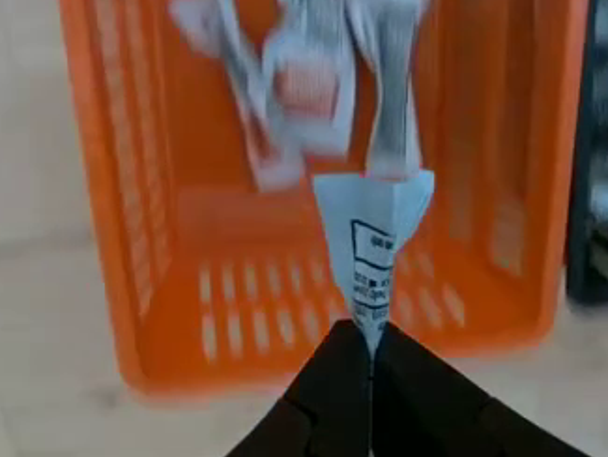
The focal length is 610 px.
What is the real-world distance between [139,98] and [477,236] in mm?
106

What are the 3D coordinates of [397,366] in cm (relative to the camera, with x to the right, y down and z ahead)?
(1.3, 1.9, 8.4)

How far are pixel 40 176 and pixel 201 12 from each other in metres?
0.07

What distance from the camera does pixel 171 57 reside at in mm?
173

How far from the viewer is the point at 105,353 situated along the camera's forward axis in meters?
0.20

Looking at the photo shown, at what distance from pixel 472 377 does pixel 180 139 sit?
0.458ft

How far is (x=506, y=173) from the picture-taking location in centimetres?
16.6

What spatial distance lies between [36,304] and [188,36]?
0.10m

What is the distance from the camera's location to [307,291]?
18.0 cm

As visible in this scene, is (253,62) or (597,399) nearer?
(253,62)

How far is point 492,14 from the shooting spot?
0.16 metres

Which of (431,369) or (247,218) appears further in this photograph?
(247,218)

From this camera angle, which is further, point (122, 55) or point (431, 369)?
point (122, 55)

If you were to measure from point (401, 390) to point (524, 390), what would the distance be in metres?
0.18

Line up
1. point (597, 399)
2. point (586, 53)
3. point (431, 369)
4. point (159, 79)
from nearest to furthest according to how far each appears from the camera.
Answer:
1. point (431, 369)
2. point (586, 53)
3. point (159, 79)
4. point (597, 399)

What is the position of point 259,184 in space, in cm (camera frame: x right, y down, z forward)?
(-1.4, -1.4, 18.8)

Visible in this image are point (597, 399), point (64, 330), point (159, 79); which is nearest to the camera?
point (159, 79)

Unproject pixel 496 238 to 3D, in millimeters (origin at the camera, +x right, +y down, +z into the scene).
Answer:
(55, 3, 174)

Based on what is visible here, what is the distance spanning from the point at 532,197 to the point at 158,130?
104mm

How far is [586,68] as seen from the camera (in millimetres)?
142

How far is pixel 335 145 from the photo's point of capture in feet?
0.61

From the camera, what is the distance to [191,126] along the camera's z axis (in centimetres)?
18.1

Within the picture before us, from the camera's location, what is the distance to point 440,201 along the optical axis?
0.20m
